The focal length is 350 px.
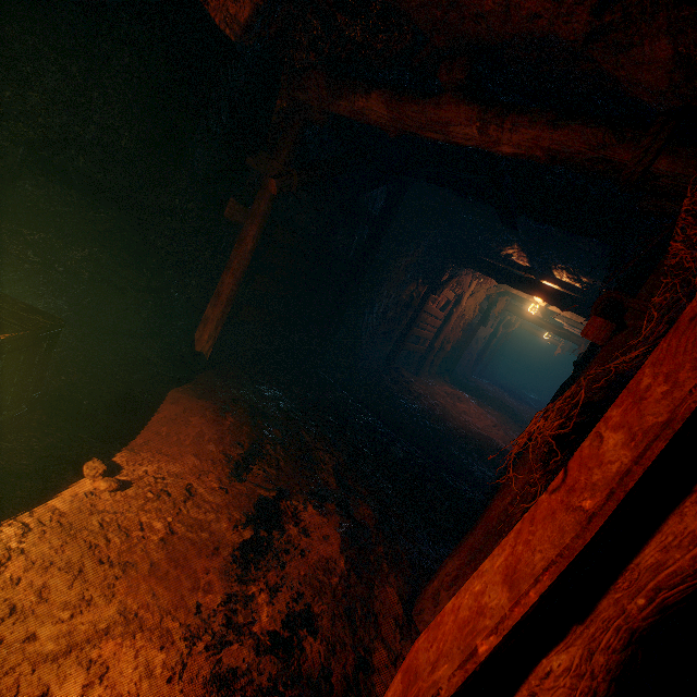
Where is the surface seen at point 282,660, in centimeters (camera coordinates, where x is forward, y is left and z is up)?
(222, 42, -198)

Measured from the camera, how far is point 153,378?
434cm

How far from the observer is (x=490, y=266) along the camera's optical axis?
8523mm

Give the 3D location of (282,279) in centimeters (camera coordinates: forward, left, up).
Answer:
(623, 118, 124)

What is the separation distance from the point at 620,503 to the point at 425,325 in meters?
10.3

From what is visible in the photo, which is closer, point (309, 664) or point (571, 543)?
point (571, 543)

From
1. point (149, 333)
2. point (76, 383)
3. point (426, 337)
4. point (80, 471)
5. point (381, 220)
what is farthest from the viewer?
point (426, 337)

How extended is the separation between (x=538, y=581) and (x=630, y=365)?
2.80 feet

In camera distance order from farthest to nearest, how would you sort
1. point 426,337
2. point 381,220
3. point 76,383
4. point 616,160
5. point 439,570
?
point 426,337 → point 381,220 → point 76,383 → point 439,570 → point 616,160

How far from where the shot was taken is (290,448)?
14.1 ft

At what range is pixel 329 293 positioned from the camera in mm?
6773

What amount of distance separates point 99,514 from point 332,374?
5681 mm

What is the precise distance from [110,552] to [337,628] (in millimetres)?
1671

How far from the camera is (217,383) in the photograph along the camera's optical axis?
4875 mm

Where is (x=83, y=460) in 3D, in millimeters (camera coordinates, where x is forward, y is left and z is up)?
(2744, 2088, -879)

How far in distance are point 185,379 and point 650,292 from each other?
15.9 ft

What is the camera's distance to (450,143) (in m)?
3.05

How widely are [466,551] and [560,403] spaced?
206cm

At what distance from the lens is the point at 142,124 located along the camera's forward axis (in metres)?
3.58

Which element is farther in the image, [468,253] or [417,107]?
[468,253]

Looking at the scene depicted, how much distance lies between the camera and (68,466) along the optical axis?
2727 millimetres

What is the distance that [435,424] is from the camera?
27.0 feet

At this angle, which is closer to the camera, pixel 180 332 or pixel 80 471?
pixel 80 471
